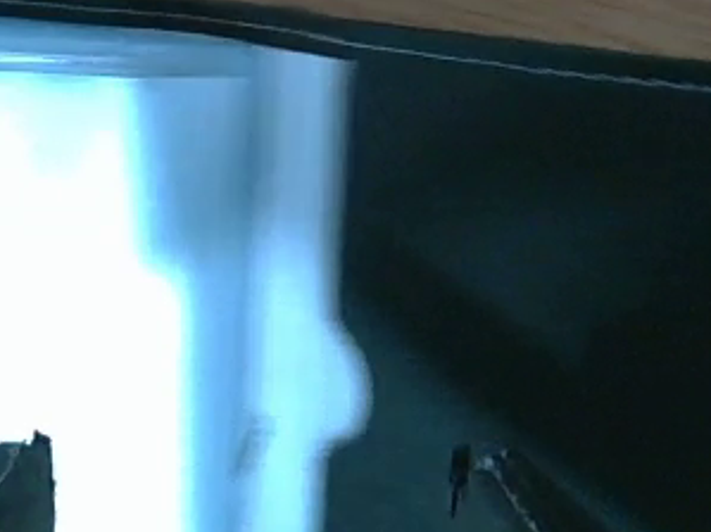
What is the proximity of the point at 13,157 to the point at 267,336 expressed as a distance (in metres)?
0.048

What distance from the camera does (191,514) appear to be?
152mm

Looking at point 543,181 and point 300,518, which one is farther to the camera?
point 300,518

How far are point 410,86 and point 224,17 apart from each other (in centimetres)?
3.1

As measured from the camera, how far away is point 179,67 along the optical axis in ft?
0.433

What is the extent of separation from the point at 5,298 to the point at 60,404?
19 mm

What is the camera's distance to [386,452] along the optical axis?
0.147m

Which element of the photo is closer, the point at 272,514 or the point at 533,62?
the point at 533,62

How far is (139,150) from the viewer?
0.133 m

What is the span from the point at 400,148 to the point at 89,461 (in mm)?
70

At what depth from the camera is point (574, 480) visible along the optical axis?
141 mm

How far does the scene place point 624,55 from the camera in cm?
12.6

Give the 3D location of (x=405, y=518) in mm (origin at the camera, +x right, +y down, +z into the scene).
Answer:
(7, 38, 150)

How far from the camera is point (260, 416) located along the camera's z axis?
0.497 ft

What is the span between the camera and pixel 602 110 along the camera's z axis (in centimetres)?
12.6

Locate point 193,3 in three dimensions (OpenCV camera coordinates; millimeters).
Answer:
(-25, -40, 138)

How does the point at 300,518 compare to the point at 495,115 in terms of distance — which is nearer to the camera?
the point at 495,115

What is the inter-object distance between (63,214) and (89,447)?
3.8cm

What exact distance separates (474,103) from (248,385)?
5.7 cm

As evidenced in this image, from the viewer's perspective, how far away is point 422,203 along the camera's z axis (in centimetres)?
13.5

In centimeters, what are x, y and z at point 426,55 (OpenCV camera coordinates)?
(1.0, -2.9, 13.0)
